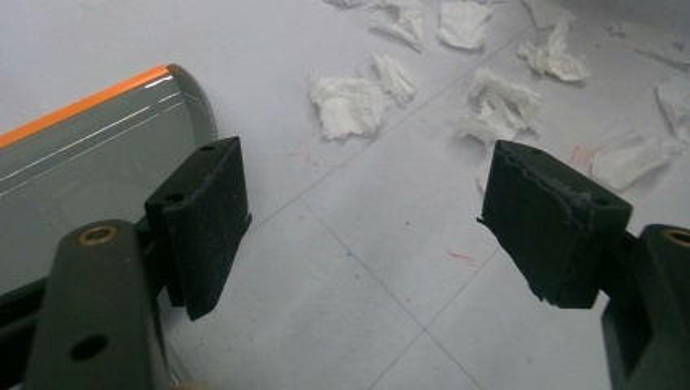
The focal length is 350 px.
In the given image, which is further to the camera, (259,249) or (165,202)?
(259,249)

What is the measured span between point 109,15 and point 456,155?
0.888 feet

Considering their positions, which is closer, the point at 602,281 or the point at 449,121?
the point at 602,281

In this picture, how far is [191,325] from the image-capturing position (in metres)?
0.16

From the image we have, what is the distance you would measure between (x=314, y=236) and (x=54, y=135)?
0.16 meters

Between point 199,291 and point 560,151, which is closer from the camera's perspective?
point 199,291

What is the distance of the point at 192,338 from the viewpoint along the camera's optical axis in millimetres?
155

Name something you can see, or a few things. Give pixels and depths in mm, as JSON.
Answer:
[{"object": "dustpan", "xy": [90, 153], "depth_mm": 199}]

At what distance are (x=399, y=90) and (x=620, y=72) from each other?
0.17 m

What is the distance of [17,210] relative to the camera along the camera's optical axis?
0.18 meters

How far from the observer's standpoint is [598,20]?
0.28m

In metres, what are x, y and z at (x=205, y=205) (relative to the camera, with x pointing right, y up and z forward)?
(-0.032, -0.002, 0.081)

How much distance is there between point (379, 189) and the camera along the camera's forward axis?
19.8 centimetres

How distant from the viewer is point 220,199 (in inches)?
3.54

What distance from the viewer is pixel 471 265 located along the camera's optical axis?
0.585ft

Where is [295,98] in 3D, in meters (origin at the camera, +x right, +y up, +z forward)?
(-0.032, 0.063, 0.229)

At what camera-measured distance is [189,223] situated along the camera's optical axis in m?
0.07

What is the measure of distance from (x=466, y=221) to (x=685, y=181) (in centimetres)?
14.1
